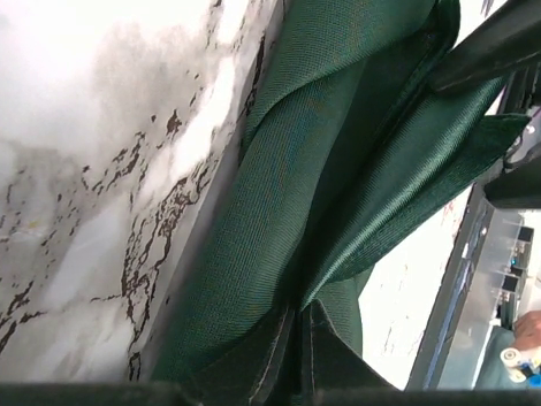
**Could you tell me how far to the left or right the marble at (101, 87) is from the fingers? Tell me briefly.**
Just about 1.3 inches to the left.

